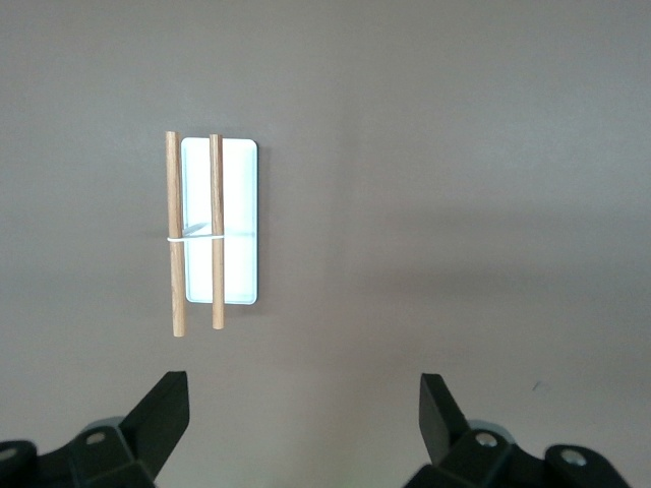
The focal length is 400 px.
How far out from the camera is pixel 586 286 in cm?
59.1

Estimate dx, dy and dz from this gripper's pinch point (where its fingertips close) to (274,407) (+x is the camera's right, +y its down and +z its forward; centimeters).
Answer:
(-7.7, 19.2, 46.3)

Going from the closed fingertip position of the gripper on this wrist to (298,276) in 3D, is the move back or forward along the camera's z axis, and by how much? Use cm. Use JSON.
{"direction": "forward", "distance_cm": 42.5}

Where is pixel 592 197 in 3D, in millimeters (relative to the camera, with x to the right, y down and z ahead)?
(383, -73, 567)

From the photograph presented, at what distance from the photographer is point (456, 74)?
538 mm

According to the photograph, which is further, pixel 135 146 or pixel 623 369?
pixel 623 369

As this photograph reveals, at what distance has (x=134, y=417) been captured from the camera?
11.7 centimetres

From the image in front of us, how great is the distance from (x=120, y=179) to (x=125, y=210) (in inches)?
1.79

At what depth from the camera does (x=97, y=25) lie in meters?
0.528

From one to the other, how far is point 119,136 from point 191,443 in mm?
491

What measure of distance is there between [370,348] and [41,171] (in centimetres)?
55.0

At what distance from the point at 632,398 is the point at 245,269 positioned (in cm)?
64.2

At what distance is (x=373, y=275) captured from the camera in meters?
0.588

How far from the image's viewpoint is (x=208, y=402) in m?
0.627

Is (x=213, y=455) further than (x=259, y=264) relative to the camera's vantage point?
Yes

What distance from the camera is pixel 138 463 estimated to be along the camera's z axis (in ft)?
0.293

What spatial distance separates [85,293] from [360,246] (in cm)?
42.2

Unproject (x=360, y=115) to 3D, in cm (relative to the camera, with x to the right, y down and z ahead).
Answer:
(4.4, -18.5, 54.8)

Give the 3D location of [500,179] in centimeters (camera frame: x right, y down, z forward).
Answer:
(24.7, -9.9, 56.3)

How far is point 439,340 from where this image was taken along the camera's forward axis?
607 mm

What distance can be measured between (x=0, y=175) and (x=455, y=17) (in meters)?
0.676

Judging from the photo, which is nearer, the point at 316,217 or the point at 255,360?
the point at 316,217

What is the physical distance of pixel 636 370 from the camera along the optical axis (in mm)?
615

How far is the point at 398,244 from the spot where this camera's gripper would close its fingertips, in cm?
43.6

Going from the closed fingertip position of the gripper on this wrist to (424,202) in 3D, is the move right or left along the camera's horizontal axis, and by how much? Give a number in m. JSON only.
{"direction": "right", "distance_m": 0.149}
